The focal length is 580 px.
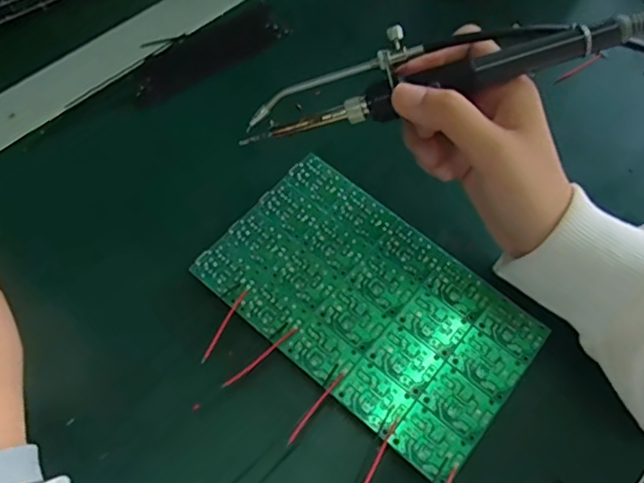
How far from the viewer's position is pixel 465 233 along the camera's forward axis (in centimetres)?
35.2

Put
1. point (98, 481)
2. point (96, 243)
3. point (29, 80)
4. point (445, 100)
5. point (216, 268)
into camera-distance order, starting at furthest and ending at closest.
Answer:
point (29, 80), point (96, 243), point (216, 268), point (98, 481), point (445, 100)

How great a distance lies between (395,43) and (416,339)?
152 millimetres

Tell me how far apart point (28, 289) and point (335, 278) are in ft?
0.580

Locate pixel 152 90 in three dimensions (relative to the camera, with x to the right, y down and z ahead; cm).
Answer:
(-11.6, -10.3, 40.1)

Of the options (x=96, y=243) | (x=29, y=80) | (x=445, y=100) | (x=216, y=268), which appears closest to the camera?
(x=445, y=100)

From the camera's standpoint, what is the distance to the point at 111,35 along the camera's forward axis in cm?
43.0

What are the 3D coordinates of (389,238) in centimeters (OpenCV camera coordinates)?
(3.9, -0.2, 33.5)

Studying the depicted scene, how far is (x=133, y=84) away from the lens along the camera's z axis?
401mm

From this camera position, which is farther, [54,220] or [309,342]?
[54,220]

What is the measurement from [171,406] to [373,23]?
0.295m

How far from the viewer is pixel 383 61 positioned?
27.1 cm

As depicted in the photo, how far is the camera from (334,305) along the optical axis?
31.9 cm

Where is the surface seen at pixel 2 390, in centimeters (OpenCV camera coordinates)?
(-13.7, 6.4, 26.3)

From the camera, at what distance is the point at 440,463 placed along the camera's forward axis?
0.926 feet

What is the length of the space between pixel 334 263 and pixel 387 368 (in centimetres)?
6.5

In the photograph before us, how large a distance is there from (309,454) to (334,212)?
0.435 ft

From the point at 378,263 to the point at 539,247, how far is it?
91 millimetres

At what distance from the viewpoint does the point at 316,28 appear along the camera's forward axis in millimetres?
425

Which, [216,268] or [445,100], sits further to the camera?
[216,268]

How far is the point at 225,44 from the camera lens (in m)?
0.421

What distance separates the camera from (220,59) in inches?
16.43
